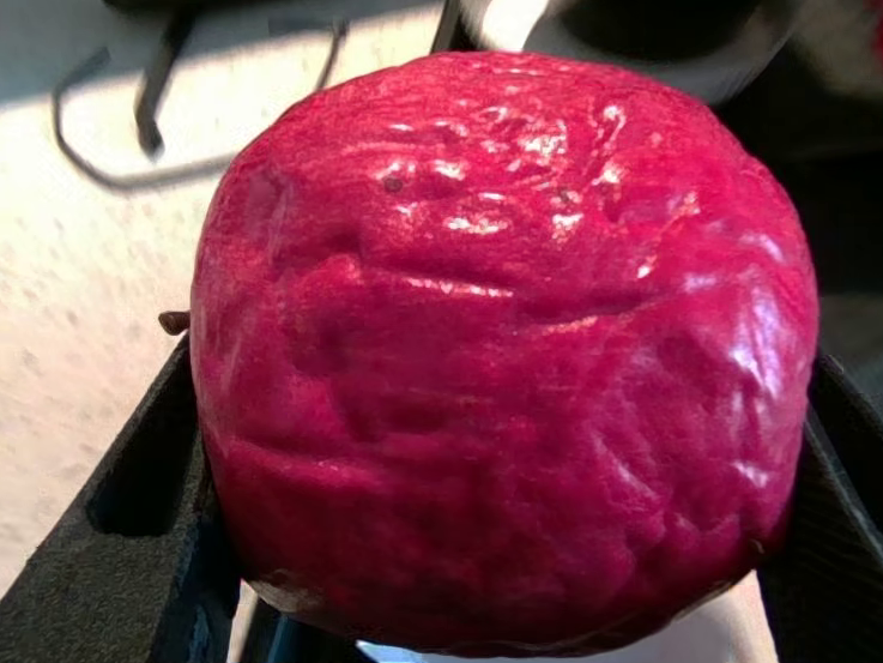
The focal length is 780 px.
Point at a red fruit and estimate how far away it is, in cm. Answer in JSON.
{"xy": [503, 285], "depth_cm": 6.8}
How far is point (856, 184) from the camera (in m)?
0.225
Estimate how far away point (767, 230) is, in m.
0.076
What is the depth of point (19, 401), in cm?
19.8
